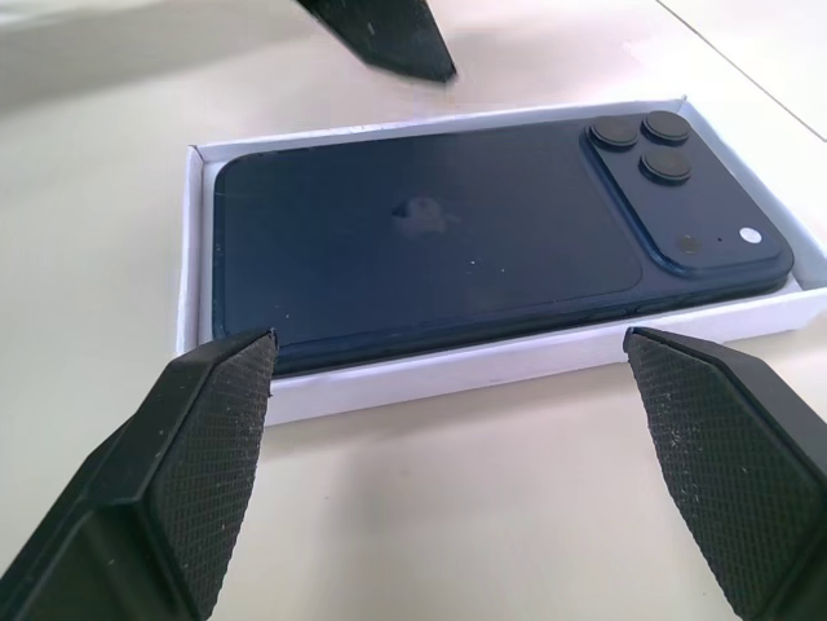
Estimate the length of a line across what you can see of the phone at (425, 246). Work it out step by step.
Actual size ≈ 16.6 cm
Edges: (214, 271), (758, 208)
Size in pixels = √((758 - 214)² + (271 - 208)²) = 548 px
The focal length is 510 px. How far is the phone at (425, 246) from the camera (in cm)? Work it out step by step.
Distance from the camera = focal length × actual size / size in pixels = 510 × 16.6 / 548 = 15.4 cm
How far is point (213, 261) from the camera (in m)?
0.141
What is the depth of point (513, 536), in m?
0.121
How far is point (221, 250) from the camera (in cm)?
14.3
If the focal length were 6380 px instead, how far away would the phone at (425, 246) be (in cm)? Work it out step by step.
Distance from the camera = focal length × actual size / size in pixels = 6380 × 16.6 / 548 = 193.3 cm
